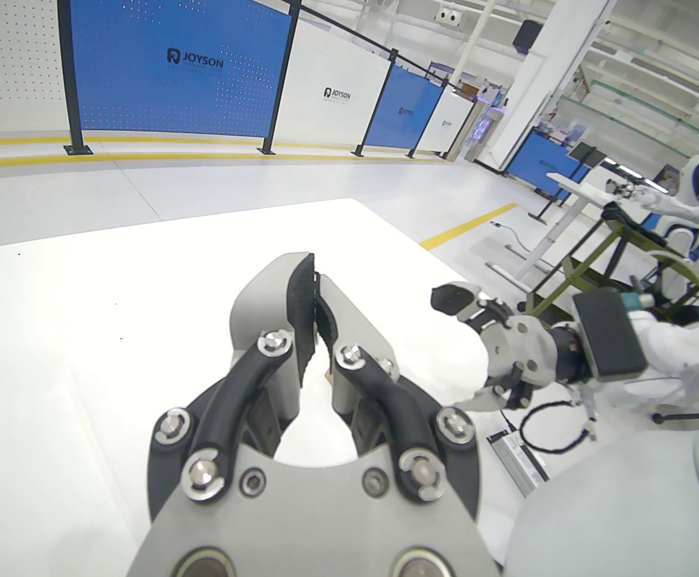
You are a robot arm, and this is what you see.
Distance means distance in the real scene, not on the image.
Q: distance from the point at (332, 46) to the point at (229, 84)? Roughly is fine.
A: 1.1 m
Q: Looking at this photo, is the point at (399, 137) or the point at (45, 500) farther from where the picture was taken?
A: The point at (399, 137)
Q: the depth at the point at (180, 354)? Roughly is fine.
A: 0.3 m
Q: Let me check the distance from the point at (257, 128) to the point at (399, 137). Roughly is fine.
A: 2.4 m
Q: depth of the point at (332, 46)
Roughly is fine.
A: 2.4 m
